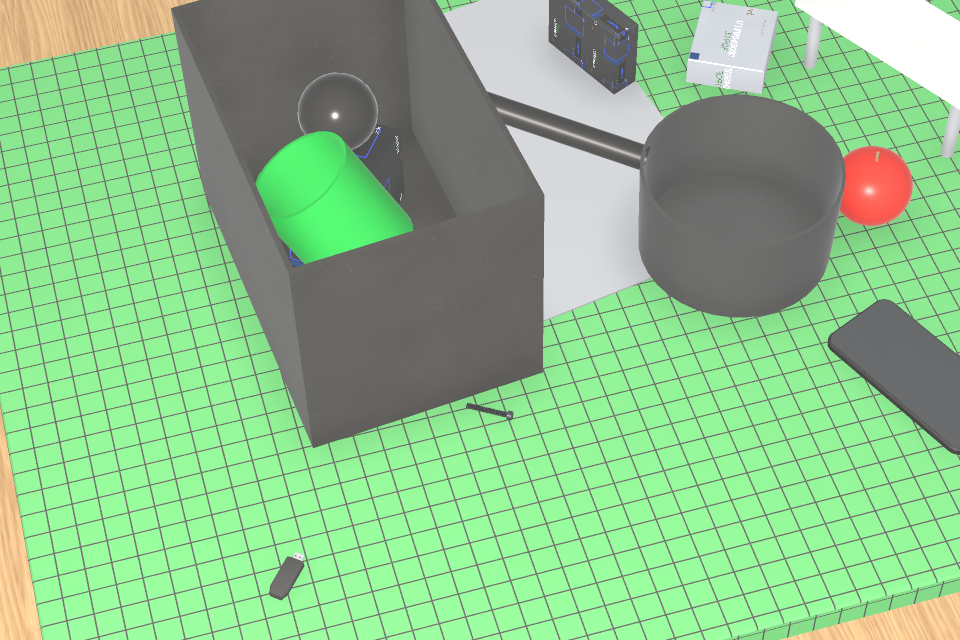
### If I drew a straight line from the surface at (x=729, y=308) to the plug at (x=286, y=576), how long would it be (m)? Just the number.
0.44

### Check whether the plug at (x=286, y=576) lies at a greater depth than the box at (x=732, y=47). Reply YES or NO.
NO.

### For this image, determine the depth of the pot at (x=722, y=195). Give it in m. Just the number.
1.86

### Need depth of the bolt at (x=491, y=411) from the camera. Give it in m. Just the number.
1.72

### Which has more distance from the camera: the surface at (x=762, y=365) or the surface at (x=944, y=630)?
surface at (x=944, y=630)

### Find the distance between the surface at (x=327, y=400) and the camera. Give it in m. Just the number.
1.67

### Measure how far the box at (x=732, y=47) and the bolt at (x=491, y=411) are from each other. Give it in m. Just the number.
0.45

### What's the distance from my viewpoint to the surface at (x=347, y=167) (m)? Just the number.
1.63

